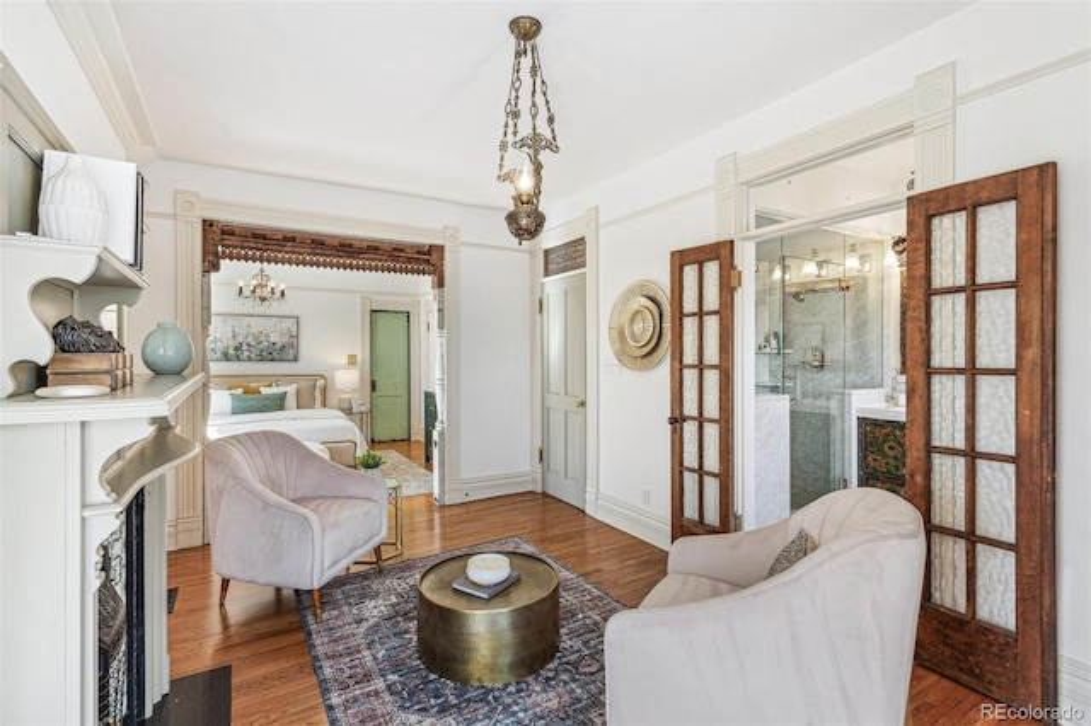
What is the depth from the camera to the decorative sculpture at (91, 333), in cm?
142.2
